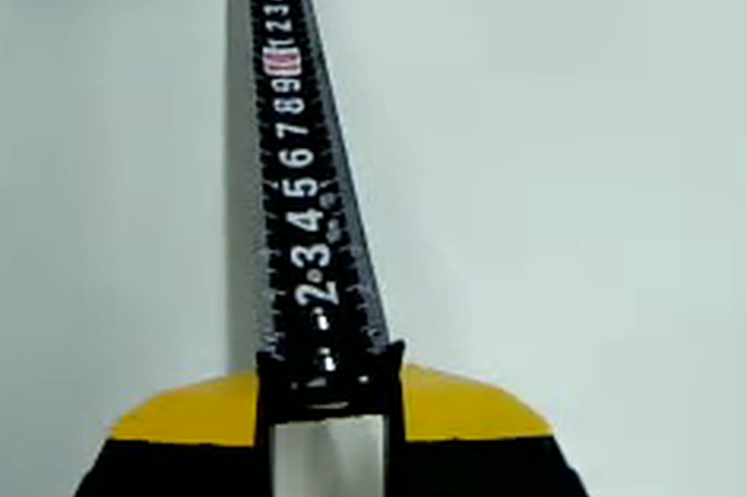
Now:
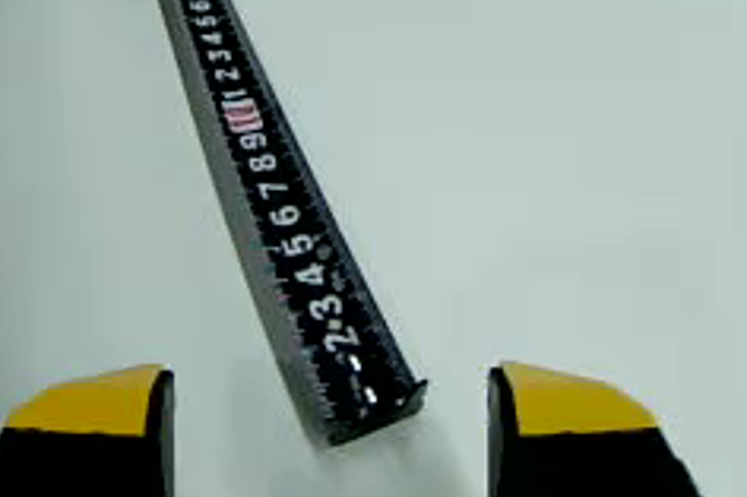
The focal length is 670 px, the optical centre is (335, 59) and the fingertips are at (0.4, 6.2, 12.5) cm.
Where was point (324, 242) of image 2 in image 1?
[336, 221]
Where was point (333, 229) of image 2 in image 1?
[352, 211]
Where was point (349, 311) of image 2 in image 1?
[343, 304]
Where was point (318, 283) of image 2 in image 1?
[317, 264]
